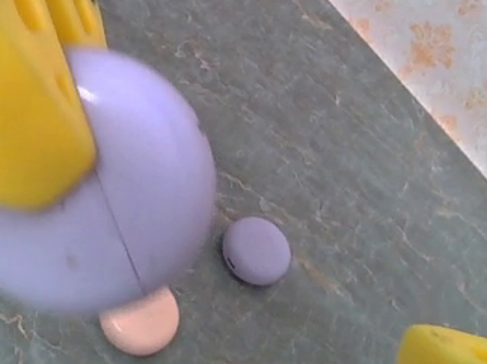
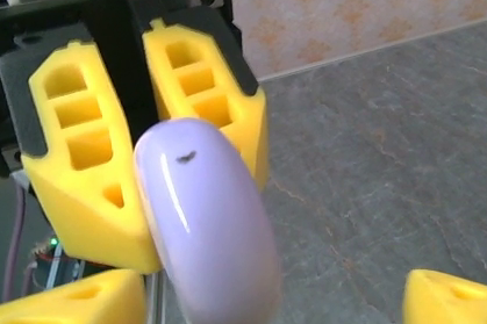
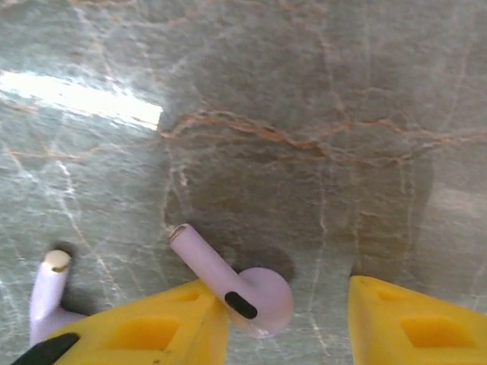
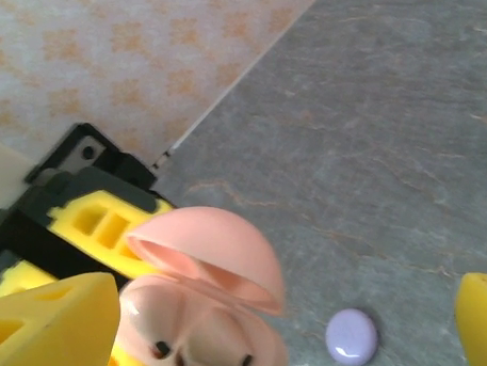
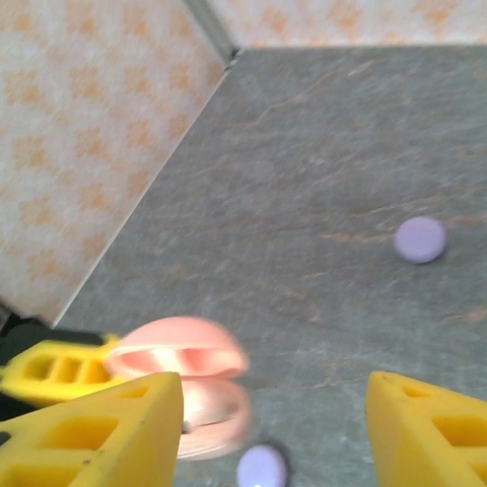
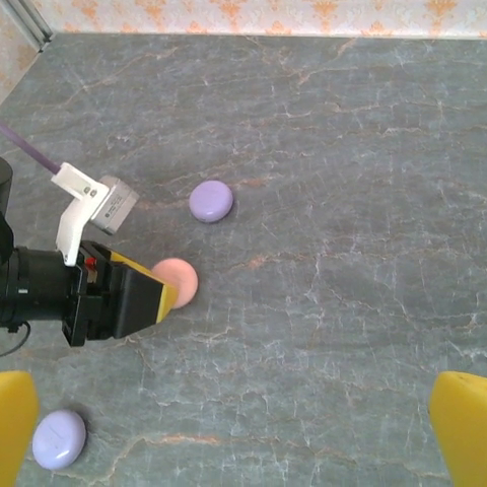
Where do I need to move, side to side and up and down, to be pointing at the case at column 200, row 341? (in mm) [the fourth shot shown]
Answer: 20 millimetres left; 14 millimetres down
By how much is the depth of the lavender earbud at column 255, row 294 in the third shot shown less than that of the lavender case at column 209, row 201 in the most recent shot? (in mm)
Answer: 348 millimetres
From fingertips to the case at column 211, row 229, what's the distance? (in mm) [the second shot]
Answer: approx. 19 millimetres
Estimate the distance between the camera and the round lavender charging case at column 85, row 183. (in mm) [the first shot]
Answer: approx. 96 millimetres
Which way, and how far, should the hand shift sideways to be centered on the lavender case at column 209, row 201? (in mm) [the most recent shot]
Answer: 24 millimetres left
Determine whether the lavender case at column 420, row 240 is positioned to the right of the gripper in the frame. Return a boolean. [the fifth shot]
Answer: true
